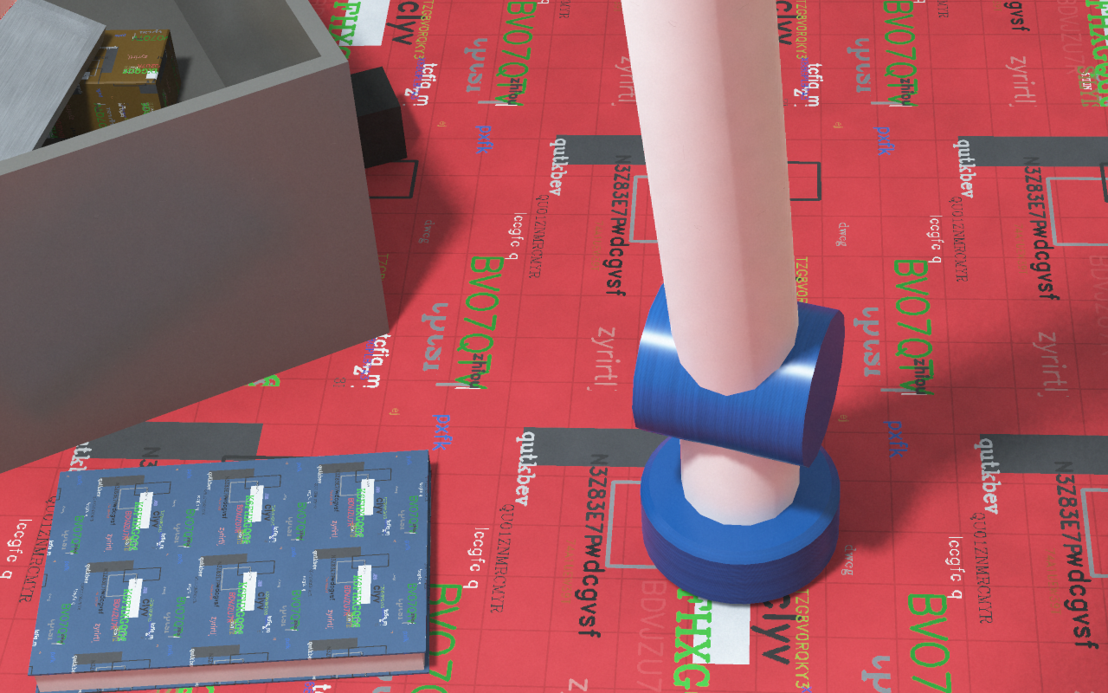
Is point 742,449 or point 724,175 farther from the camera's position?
point 742,449

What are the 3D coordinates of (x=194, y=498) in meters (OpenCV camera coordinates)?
(-0.164, 0.069, 1.069)

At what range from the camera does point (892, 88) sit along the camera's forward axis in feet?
4.165

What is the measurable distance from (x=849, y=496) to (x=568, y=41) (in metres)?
0.367

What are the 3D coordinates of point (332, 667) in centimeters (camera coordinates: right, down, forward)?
(-9.5, 13.8, 100.8)

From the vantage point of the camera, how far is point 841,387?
3.661 ft

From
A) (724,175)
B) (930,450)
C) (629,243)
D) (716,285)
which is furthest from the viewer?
(629,243)

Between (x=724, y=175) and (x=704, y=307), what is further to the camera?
(x=704, y=307)

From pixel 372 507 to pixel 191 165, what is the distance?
0.173 metres

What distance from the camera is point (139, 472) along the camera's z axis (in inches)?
42.61

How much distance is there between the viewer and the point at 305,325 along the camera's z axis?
1.132 meters

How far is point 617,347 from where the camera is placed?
3.751ft

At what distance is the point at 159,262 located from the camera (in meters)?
1.067

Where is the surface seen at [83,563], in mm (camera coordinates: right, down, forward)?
(-210, 97, 1046)

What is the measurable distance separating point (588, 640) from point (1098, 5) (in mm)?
519

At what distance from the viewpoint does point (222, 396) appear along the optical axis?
113.6 centimetres

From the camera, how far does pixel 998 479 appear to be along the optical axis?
1.070 meters

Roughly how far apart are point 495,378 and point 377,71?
8.24 inches

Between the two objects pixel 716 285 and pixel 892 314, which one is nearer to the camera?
pixel 716 285

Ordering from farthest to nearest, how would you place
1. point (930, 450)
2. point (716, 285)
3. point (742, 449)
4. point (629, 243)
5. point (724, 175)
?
point (629, 243), point (930, 450), point (742, 449), point (716, 285), point (724, 175)

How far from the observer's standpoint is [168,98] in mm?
1273

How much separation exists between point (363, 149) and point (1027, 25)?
37.5 cm

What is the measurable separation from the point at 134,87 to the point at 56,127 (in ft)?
0.181
